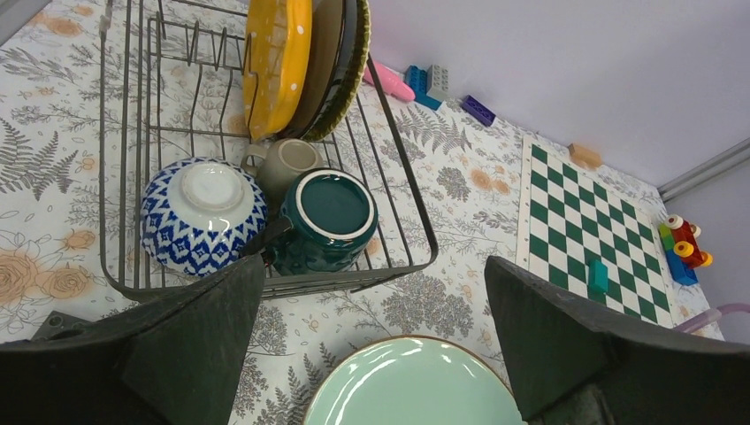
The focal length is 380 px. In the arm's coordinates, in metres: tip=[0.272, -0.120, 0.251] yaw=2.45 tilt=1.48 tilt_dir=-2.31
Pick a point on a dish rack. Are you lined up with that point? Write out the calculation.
Dish rack: at (170, 80)
Going straight down, the gripper lands at: (258, 378)
Offset right in the image ≈ -0.159 m
Offset up in the image ≈ 0.319 m
Image right, in the arm's axes = (cos(yaw), sin(yaw)) = (cos(2.45), sin(2.45)) = (-0.770, 0.638)
Image up, in the arm's axes = (-sin(yaw), cos(yaw)) = (-0.638, -0.770)
Move = offset right × image right + offset up × image up = -0.159 × (-0.770, 0.638) + 0.319 × (-0.638, -0.770) = (-0.081, -0.347) m
New position = tip + move = (0.272, -0.120) + (-0.081, -0.347) = (0.191, -0.467) m
Length of the move = √((-0.081)² + (-0.347)²) = 0.356 m
Lined up (within 0.02 m)? 0.356 ≥ 0.02, so no
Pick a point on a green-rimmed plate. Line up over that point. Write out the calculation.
Green-rimmed plate: at (412, 380)
Going straight down, the gripper lands at: (258, 378)
Offset right in the image ≈ 0.140 m
Offset up in the image ≈ 0.005 m
Image right, in the arm's axes = (cos(yaw), sin(yaw)) = (cos(2.45), sin(2.45)) = (-0.770, 0.638)
Image up, in the arm's axes = (-sin(yaw), cos(yaw)) = (-0.638, -0.770)
Move = offset right × image right + offset up × image up = 0.140 × (-0.770, 0.638) + 0.005 × (-0.638, -0.770) = (-0.111, 0.085) m
New position = tip + move = (0.272, -0.120) + (-0.111, 0.085) = (0.161, -0.035) m
Length of the move = √((-0.111)² + 0.085²) = 0.140 m
Lined up before the move (within 0.02 m)? 0.140 ≥ 0.02, so no
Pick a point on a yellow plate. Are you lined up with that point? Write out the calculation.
Yellow plate: at (279, 18)
Going straight down, the gripper lands at: (258, 378)
Offset right in the image ≈ -0.057 m, ignoring height (the point only appears right of the landing spot because of the viewpoint)
Offset up in the image ≈ 0.259 m
Image right, in the arm's axes = (cos(yaw), sin(yaw)) = (cos(2.45), sin(2.45)) = (-0.770, 0.638)
Image up, in the arm's axes = (-sin(yaw), cos(yaw)) = (-0.638, -0.770)
Move = offset right × image right + offset up × image up = -0.057 × (-0.770, 0.638) + 0.259 × (-0.638, -0.770) = (-0.121, -0.236) m
New position = tip + move = (0.272, -0.120) + (-0.121, -0.236) = (0.151, -0.356) m
Length of the move = √((-0.121)² + (-0.236)²) = 0.265 m
Lined up (within 0.02 m)? 0.265 ≥ 0.02, so no
